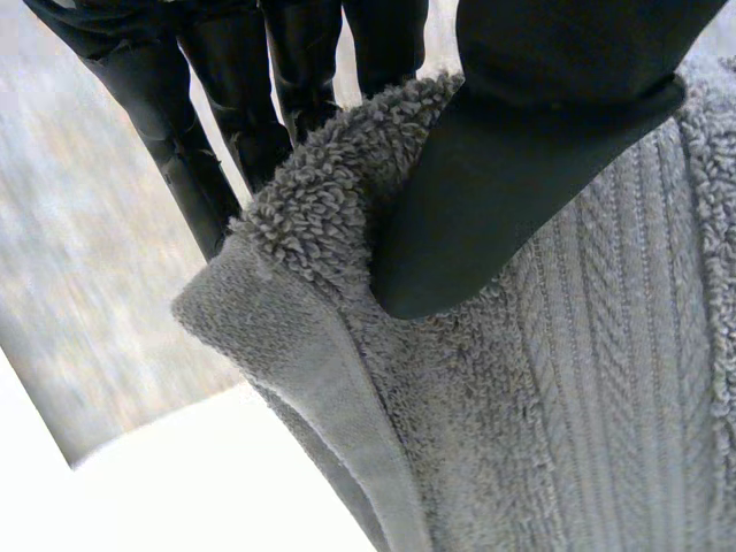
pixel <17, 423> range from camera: 0.566 metres
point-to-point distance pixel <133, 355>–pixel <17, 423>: 0.151 metres
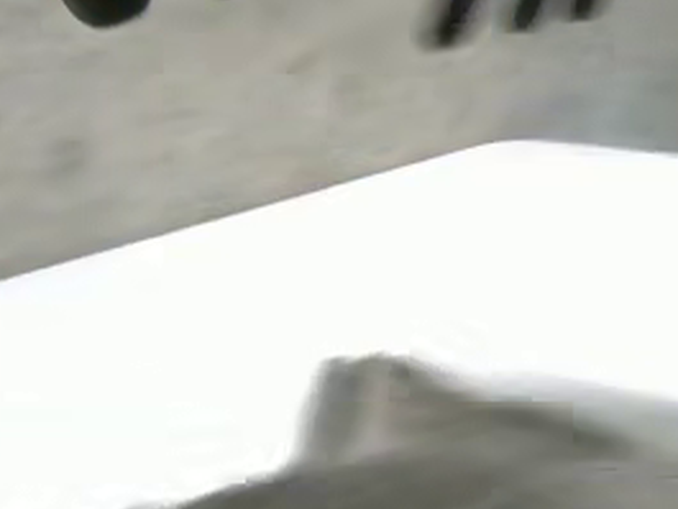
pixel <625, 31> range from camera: 1.089 metres
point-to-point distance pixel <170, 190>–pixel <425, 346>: 0.312 metres
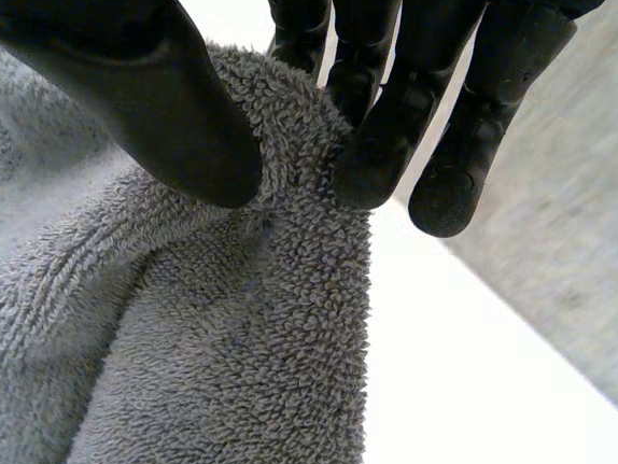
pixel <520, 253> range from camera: 0.629 metres
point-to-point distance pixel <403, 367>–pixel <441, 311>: 0.139 metres
